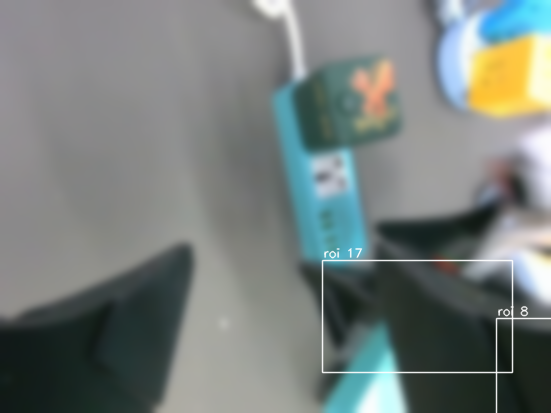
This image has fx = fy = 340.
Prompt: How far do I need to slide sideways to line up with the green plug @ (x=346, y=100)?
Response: right 41 millimeters

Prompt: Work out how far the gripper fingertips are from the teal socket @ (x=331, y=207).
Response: 145 millimeters

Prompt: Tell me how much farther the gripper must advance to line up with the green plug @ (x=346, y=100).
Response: 112 millimeters

